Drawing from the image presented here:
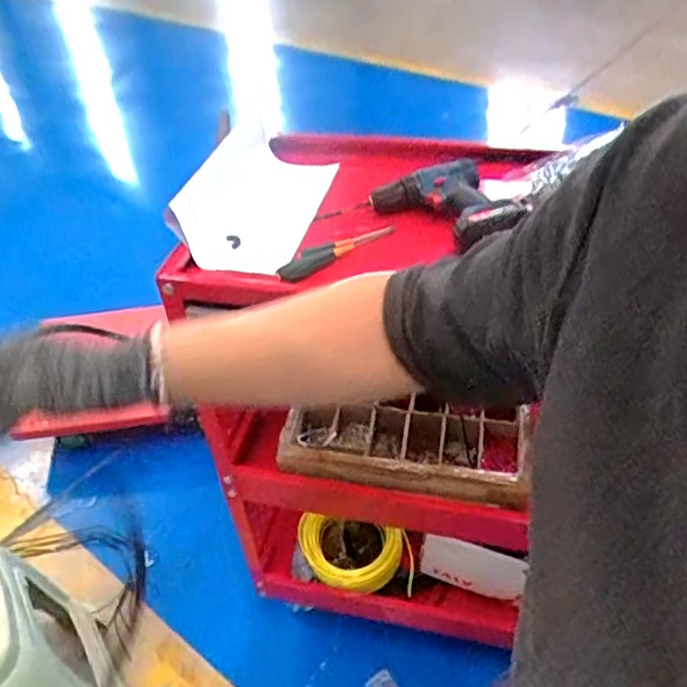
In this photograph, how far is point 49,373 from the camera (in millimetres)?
413

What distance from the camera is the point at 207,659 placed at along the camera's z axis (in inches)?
55.74

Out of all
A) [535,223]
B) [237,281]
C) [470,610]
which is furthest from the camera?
[470,610]

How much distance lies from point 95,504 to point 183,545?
0.328 metres

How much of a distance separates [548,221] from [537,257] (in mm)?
17

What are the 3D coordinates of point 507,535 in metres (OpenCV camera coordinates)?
(0.266, 0.311, 1.030)

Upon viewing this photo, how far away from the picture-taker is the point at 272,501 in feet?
3.622

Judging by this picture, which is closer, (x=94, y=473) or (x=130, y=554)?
(x=130, y=554)

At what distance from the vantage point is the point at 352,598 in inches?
51.64

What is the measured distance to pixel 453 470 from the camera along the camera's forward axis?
1.010 m

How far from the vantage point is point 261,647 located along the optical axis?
142.7cm

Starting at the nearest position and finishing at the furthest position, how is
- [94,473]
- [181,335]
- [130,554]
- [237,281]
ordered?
[181,335]
[237,281]
[130,554]
[94,473]

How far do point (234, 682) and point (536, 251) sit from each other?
137.4 centimetres

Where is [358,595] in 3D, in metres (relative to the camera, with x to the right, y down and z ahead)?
(0.031, 0.517, 1.307)

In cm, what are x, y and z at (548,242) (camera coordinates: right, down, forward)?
(9.1, -4.5, 28.4)

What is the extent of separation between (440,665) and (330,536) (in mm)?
351

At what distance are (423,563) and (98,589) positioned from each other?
80.9cm

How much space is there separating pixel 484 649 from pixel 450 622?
0.340 feet

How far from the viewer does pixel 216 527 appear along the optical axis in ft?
5.399

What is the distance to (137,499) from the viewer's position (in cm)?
176.1

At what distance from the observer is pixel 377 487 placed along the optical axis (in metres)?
1.046

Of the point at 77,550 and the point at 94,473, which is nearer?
the point at 77,550

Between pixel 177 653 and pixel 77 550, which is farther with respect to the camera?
pixel 77 550
